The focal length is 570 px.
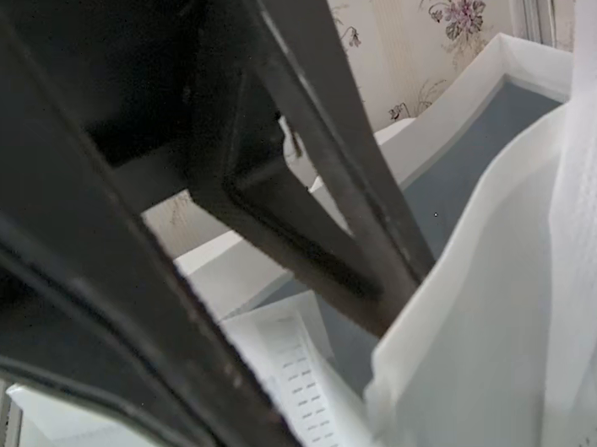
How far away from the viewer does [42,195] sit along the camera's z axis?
7.7 cm

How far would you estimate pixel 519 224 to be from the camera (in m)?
0.103

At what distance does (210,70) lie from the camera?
0.120 metres

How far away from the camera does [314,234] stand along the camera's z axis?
0.123 m

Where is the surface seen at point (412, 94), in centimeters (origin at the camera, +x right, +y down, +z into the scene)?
(16.2, -16.8, 75.9)

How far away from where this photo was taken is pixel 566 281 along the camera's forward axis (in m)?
0.107

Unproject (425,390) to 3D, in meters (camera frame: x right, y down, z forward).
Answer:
(0.021, 0.025, 0.093)

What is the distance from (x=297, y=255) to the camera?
12.3cm

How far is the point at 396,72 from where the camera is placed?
74.0 centimetres

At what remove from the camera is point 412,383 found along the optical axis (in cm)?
9.1

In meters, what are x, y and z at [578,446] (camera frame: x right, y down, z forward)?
(0.060, 0.044, 0.116)

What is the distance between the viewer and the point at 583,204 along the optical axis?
0.104 meters
